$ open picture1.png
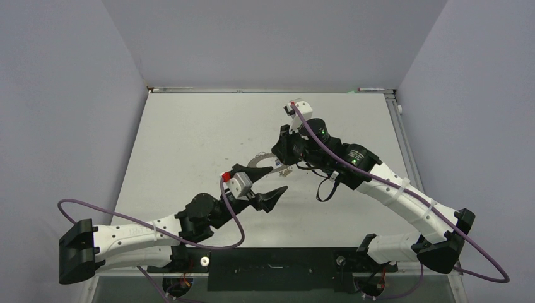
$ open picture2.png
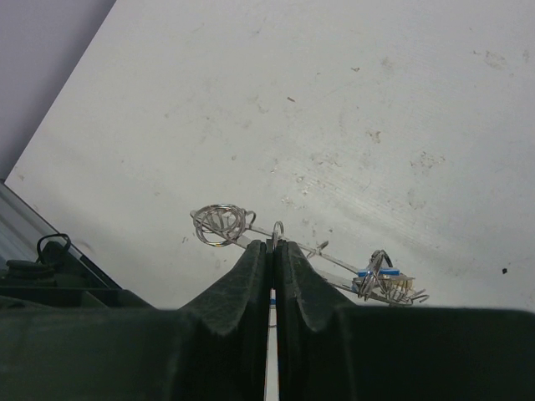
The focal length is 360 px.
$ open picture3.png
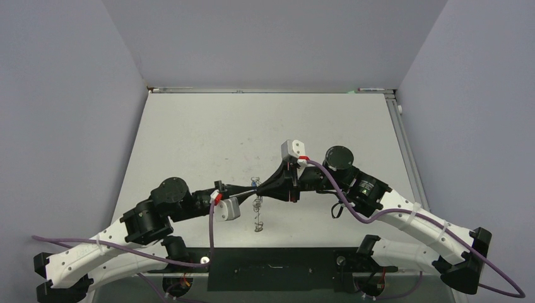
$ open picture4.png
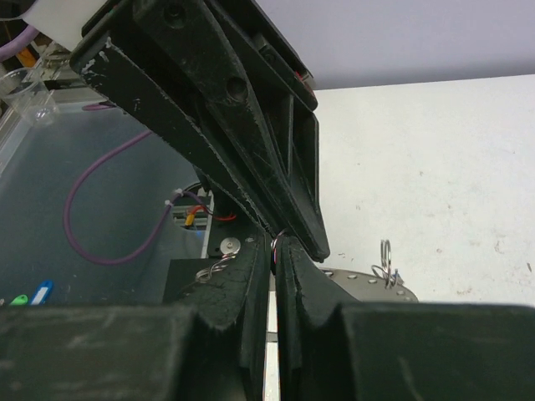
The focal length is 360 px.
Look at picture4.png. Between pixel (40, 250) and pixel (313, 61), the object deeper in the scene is pixel (313, 61).
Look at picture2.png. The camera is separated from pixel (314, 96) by 18.8 in.
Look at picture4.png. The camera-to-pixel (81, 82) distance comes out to 32.6 in.
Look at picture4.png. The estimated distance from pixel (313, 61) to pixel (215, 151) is 23.6 in.
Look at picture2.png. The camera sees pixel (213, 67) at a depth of 21.2 in.
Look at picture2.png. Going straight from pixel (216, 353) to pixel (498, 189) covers 17.0 in.
